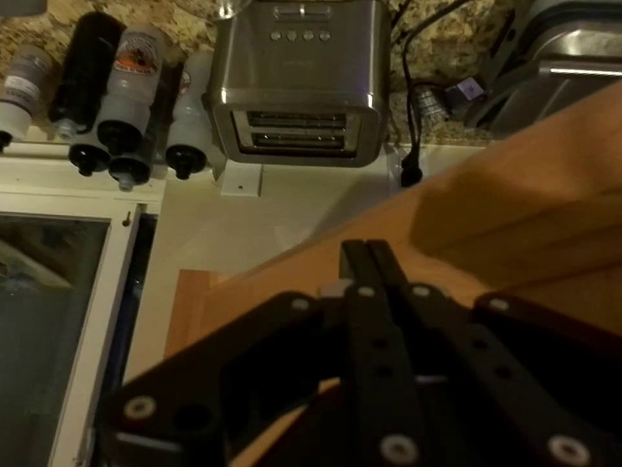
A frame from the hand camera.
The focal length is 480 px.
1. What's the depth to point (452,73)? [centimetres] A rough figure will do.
87 cm.
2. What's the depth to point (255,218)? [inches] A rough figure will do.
33 in.
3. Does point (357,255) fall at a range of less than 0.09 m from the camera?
No.
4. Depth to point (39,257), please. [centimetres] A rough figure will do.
92 cm.
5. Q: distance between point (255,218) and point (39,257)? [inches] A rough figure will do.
18 in.
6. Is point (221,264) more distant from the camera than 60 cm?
Yes.
